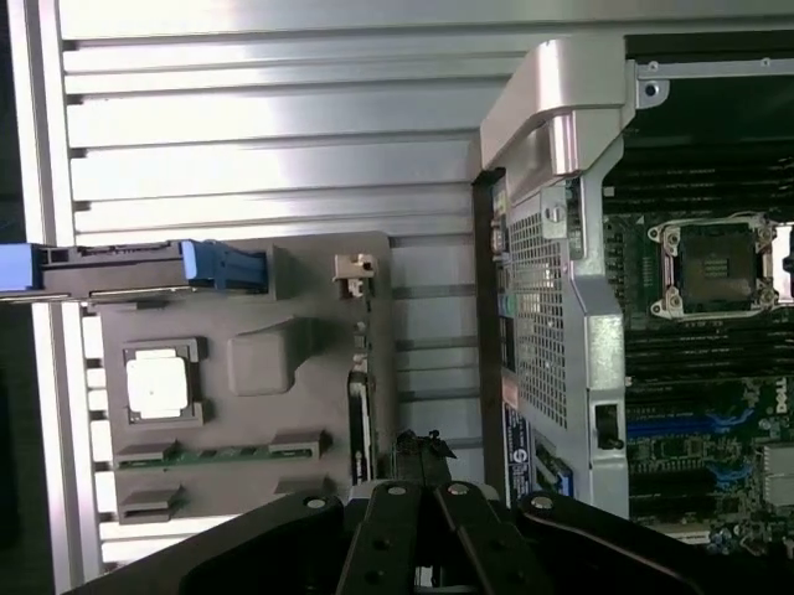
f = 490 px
The real-world width of the CPU socket located at (715, 259) is close to 0.081 metres.
